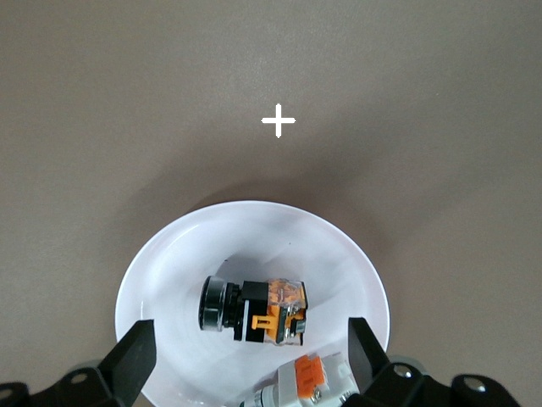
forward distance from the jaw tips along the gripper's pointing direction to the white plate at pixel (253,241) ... 0.064 m
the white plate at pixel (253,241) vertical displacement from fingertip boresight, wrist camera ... 0.028 m up
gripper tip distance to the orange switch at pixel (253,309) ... 0.041 m
